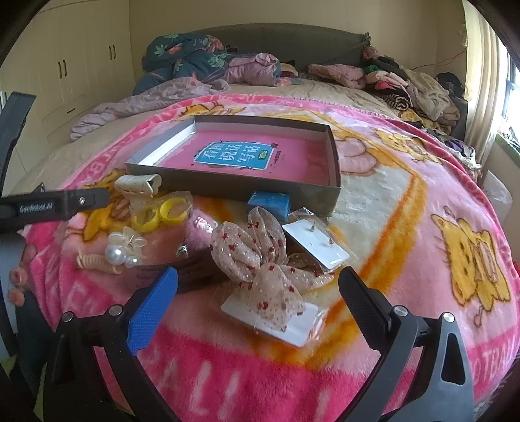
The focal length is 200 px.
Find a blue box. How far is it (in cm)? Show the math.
Position in the image: (268, 201)
Edges: (251, 196), (290, 211)
Span in pixels = √((290 − 251)² + (211 − 196)²) = 42 px
Real span ≈ 4.3 cm
Distance = focal length × real span ÷ span in pixels = 200 × 4.3 ÷ 42 = 20.5 cm
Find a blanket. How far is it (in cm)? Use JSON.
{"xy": [406, 201], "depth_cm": 23.5}
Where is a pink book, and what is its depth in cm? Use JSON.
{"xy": [237, 156], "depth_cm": 31.7}
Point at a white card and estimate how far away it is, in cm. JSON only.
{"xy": [298, 329], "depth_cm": 12.5}
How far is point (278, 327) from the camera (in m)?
0.11
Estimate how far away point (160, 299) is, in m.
0.09
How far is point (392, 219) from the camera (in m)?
0.21
